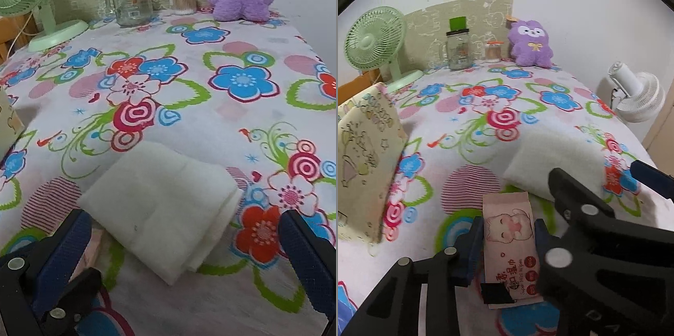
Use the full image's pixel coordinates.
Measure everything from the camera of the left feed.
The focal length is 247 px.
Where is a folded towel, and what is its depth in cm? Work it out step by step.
Pixel: (162, 210)
Endpoints: (125, 247), (204, 162)
Span in pixels = sqrt((204 - 125)^2 + (247 - 162)^2) = 116 px
Physical span: about 7.1 cm
Depth = focal length * physical span / span in pixels = 247 * 7.1 / 116 = 15.1 cm
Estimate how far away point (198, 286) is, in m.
0.12
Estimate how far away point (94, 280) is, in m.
0.12
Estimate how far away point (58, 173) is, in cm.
19.7
